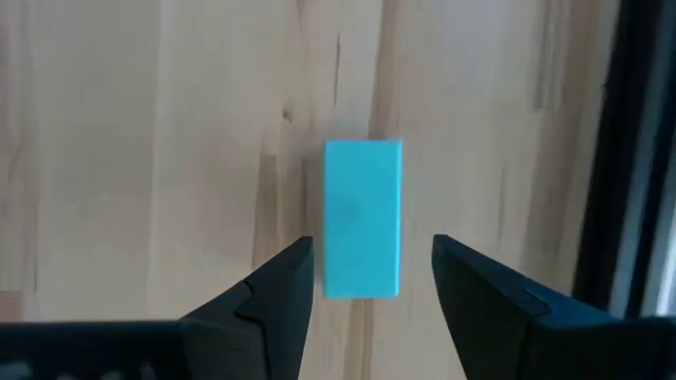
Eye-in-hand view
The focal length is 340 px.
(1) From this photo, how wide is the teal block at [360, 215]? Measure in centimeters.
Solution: 2.9 cm
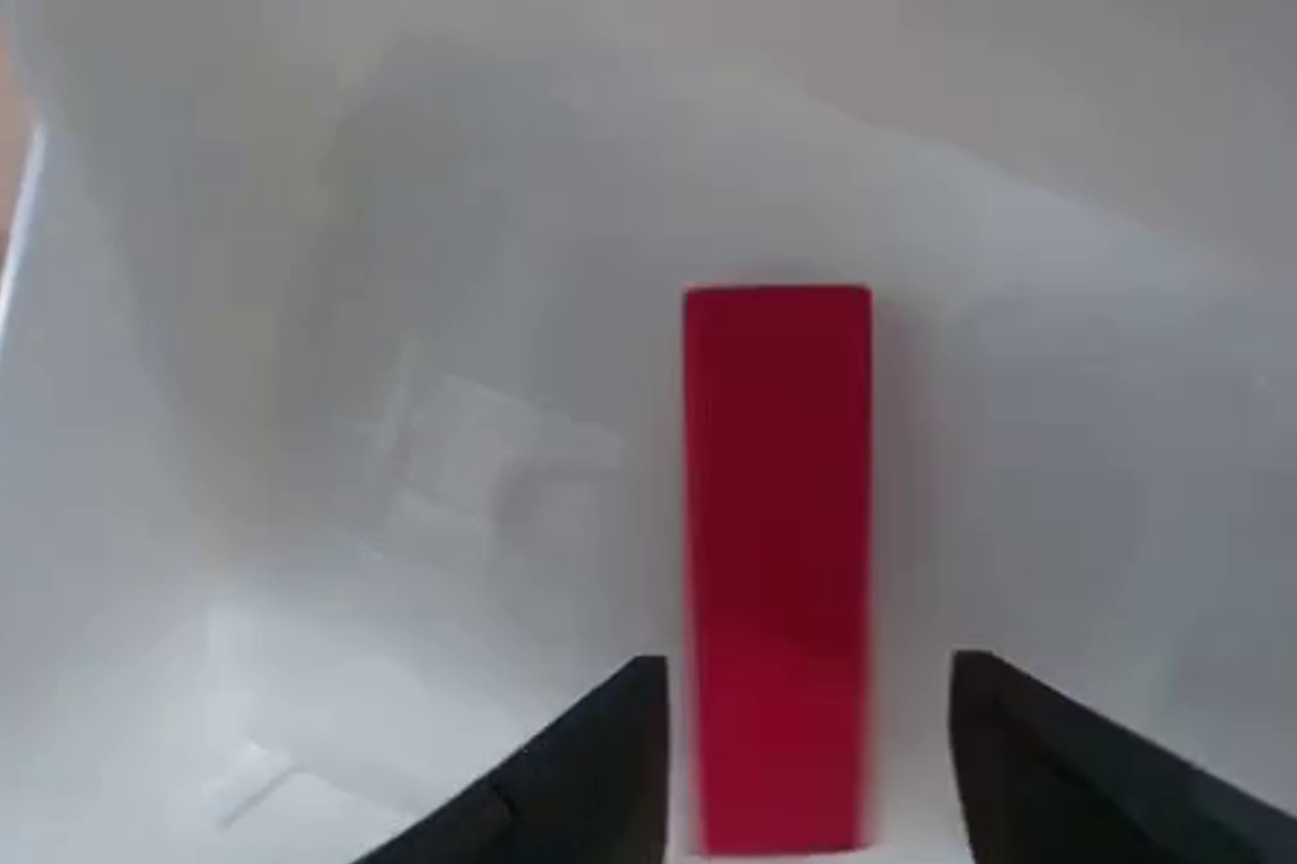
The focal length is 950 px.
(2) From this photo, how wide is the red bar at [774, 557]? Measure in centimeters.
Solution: 2.5 cm
